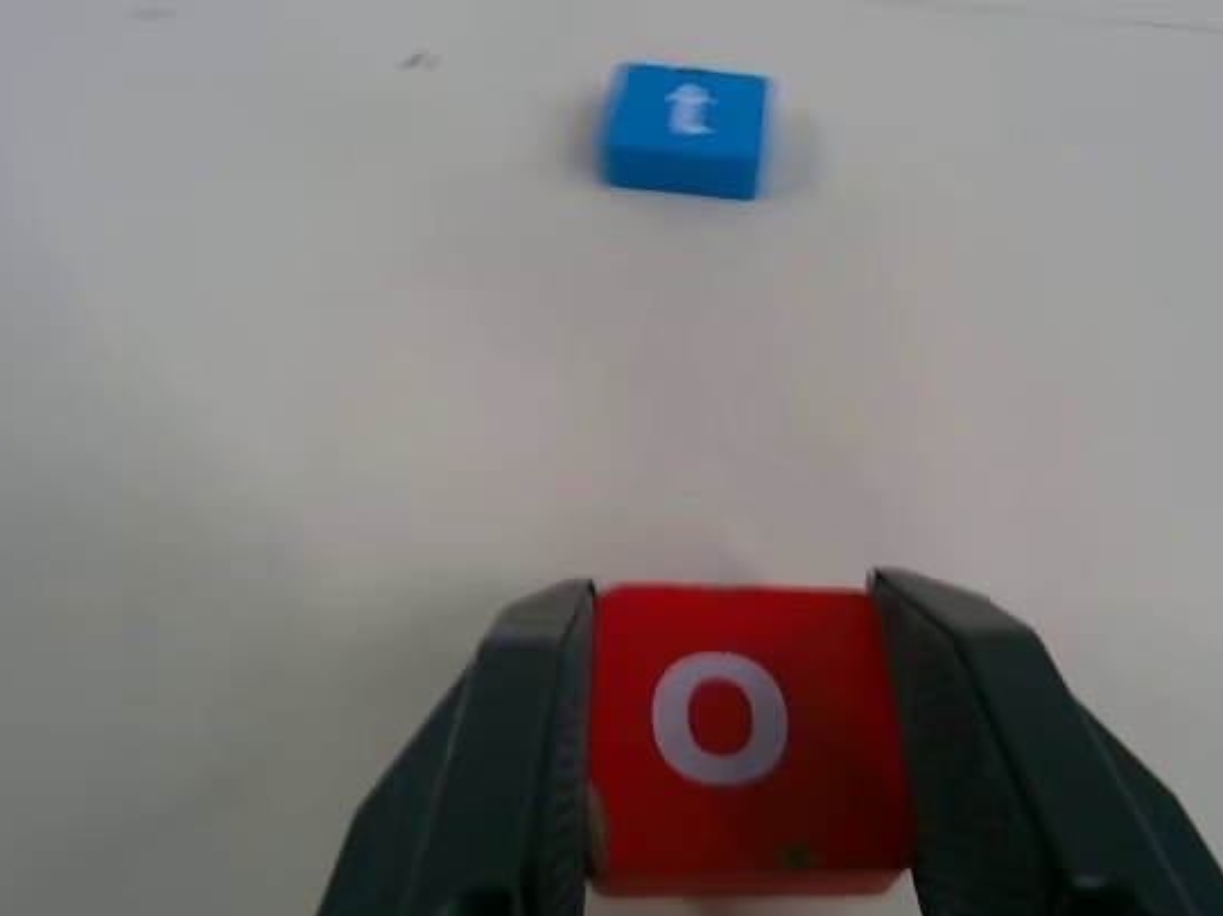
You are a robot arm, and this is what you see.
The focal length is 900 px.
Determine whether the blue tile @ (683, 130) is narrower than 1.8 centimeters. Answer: Nope
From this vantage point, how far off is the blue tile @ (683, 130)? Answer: 17.6 centimeters
